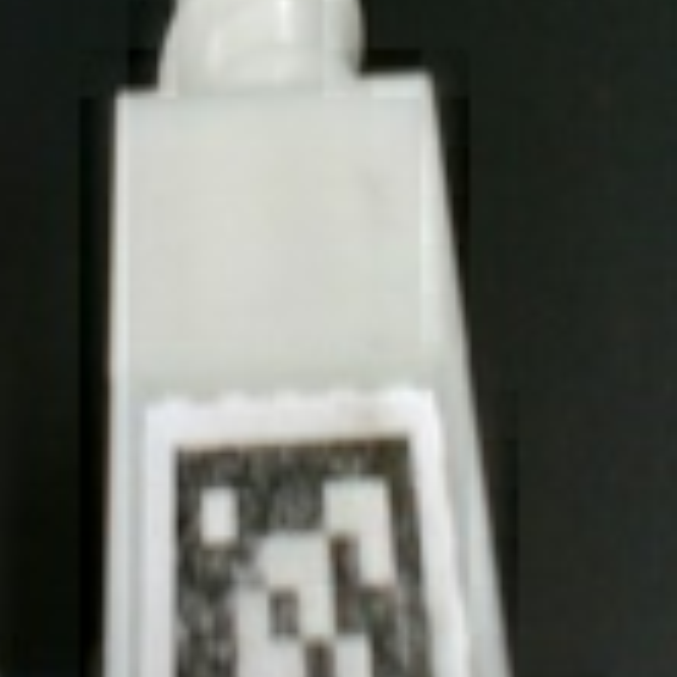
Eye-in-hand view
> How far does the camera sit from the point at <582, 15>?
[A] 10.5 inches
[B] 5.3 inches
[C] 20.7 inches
[B]
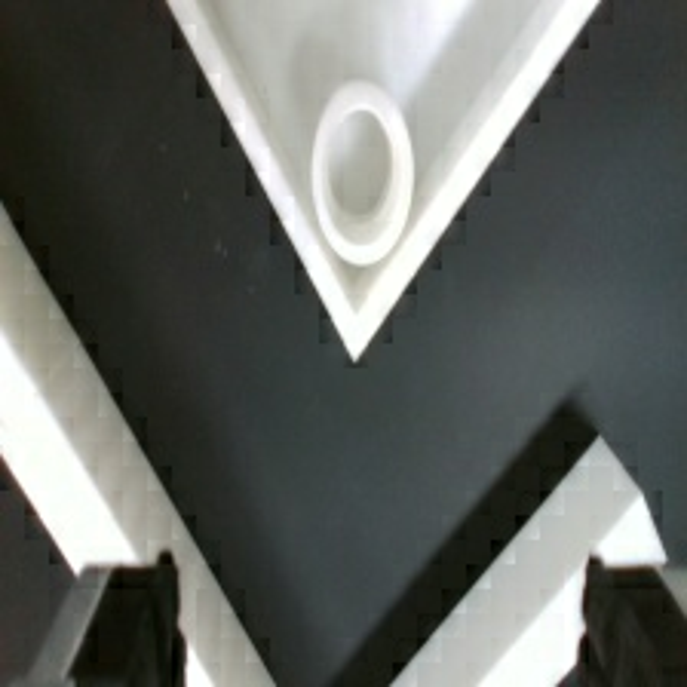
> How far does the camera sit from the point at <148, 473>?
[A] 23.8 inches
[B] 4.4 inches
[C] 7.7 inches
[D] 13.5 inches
[C]
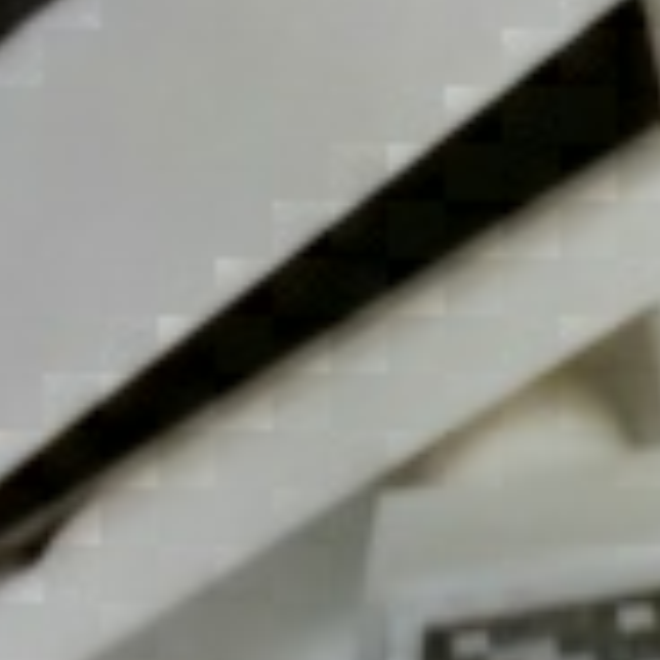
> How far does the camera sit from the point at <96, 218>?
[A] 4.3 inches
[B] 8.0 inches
[A]
